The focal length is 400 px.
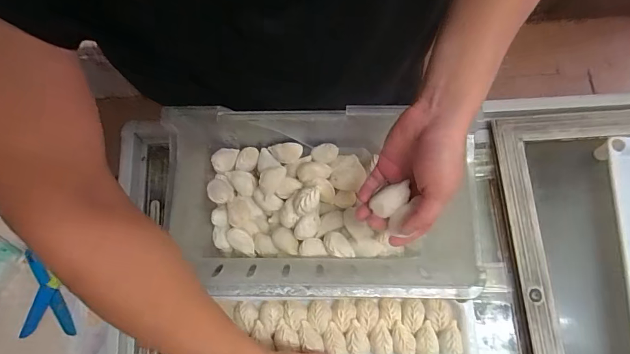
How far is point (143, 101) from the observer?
22.62 inches

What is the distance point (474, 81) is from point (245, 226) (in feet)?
1.168

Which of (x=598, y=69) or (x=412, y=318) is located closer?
(x=412, y=318)

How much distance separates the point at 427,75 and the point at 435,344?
13.27 inches

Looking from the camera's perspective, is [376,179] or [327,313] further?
[327,313]

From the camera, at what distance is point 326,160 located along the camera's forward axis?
1.844 ft

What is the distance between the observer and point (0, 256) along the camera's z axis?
0.723m

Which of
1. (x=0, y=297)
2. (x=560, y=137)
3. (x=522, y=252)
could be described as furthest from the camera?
(x=0, y=297)

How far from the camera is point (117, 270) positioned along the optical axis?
306 millimetres

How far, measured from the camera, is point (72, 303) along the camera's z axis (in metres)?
0.735

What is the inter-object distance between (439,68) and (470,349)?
0.356m

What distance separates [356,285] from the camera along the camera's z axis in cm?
41.9

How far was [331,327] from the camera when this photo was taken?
0.520 metres

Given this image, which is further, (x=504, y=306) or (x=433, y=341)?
(x=504, y=306)

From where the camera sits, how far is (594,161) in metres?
0.647

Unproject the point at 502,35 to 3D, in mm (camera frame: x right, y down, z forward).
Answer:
(184, -139, 388)

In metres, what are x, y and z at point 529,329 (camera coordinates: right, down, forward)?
(0.307, 0.219, 0.567)

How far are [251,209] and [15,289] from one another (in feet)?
1.734

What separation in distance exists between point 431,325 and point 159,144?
514mm

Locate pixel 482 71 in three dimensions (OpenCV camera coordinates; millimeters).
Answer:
(163, -102, 385)

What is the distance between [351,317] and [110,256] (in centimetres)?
32.4

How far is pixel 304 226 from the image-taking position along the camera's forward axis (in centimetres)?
53.6

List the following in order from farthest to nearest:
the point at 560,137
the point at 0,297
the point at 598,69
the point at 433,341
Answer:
the point at 598,69, the point at 0,297, the point at 560,137, the point at 433,341
